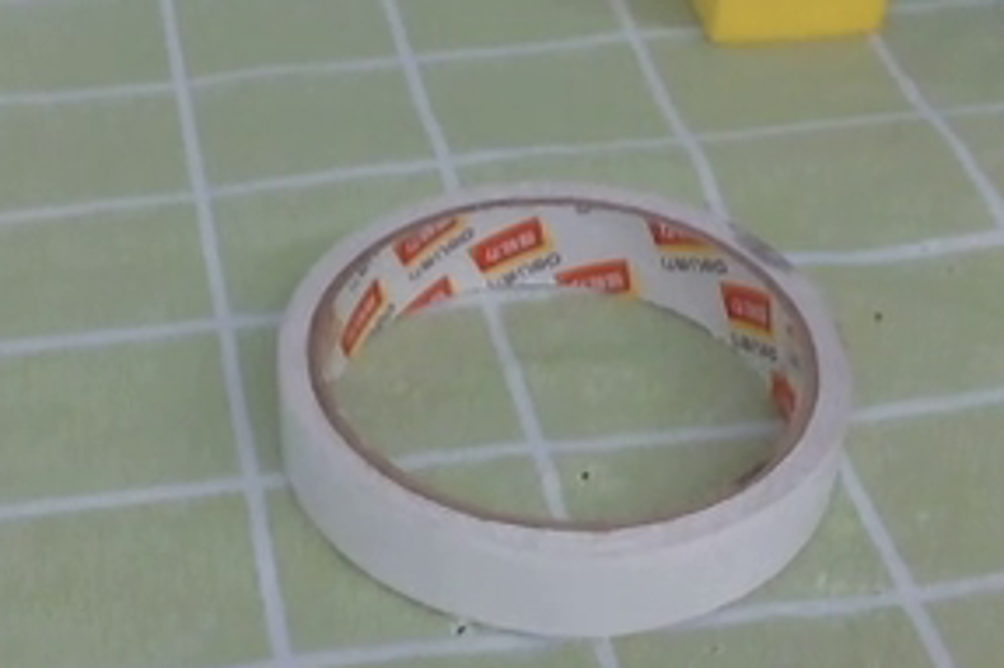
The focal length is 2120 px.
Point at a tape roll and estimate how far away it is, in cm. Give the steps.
Location: (463, 561)
Opposite edges: (281, 410), (848, 410)
Apparent size = 848 - 281 = 567 px
Real size ≈ 9.4 cm
Distance from the camera = focal length × real size / apparent size = 2120 × 9.4 / 567 = 35.1 cm
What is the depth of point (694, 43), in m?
0.478
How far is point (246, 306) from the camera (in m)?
0.411
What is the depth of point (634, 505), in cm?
36.4
